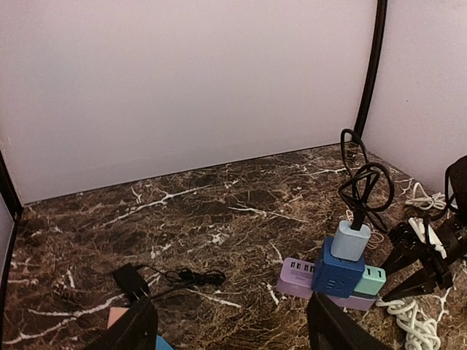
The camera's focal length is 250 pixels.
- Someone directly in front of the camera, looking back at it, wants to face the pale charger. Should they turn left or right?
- left
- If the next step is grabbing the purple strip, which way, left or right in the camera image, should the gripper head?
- right
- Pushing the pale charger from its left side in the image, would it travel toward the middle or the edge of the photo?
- the edge
